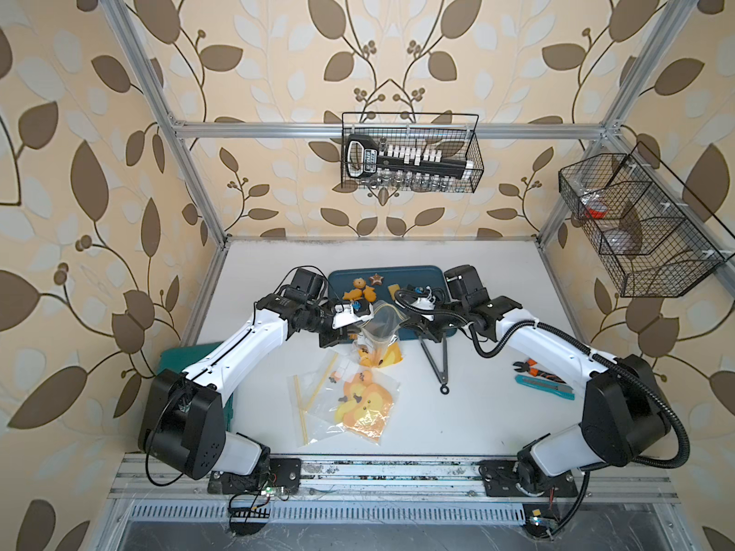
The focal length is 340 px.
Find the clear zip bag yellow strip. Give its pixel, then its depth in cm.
(317, 391), 88.3 cm
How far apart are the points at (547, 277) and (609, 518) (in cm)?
66.0
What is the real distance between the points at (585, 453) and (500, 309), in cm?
25.2
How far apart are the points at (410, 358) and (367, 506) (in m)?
0.36
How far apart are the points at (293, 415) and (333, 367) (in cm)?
15.8
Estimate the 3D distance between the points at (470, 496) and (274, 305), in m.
0.59
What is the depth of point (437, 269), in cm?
113.3
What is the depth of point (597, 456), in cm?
47.4
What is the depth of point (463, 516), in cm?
71.0
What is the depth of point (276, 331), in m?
0.57
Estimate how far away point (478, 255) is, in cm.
125.1
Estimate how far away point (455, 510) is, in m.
0.72
